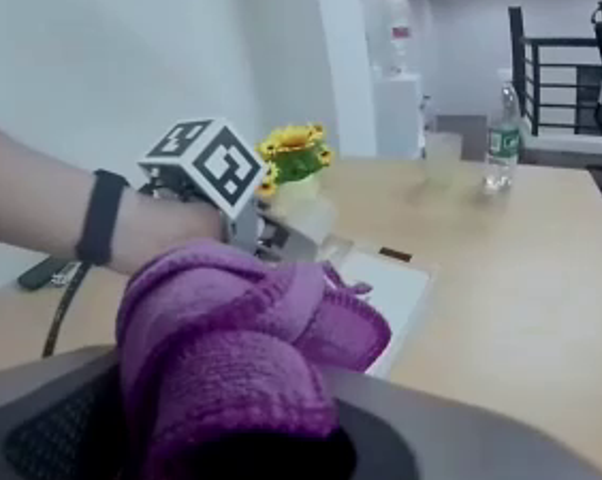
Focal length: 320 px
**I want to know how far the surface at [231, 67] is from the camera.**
roughly 40.2 in

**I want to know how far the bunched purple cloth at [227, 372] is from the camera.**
roughly 2.7 in

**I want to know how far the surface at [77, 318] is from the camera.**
roughly 16.6 in

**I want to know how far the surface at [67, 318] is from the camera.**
roughly 16.5 in

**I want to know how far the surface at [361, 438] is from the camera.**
roughly 2.6 in

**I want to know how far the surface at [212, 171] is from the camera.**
roughly 9.4 in

